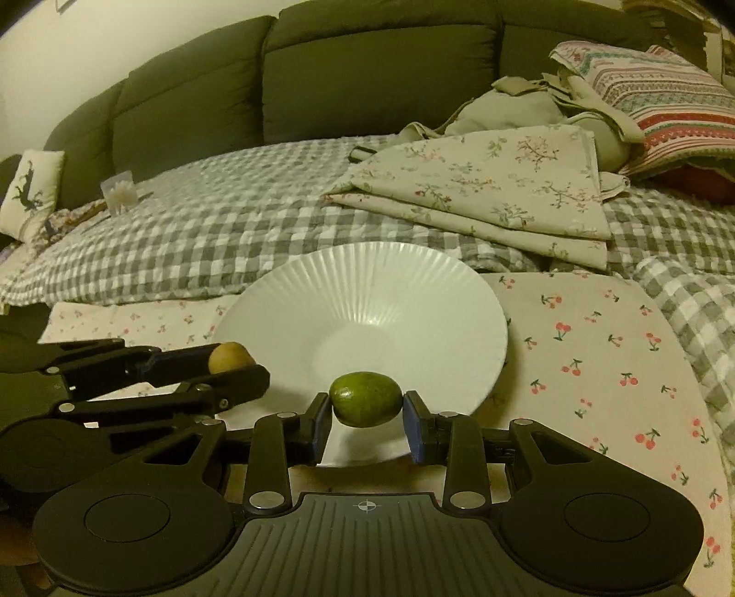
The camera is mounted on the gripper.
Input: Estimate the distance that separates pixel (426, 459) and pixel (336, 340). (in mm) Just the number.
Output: 186
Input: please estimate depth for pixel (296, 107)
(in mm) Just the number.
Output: 689
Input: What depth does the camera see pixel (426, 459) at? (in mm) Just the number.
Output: 95
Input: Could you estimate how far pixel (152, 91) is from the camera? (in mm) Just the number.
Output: 717
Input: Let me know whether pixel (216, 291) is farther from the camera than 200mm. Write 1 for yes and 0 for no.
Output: 1
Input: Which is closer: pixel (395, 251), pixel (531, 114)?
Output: pixel (395, 251)
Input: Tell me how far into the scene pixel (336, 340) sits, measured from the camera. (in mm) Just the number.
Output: 274
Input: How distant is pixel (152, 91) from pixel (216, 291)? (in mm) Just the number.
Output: 910
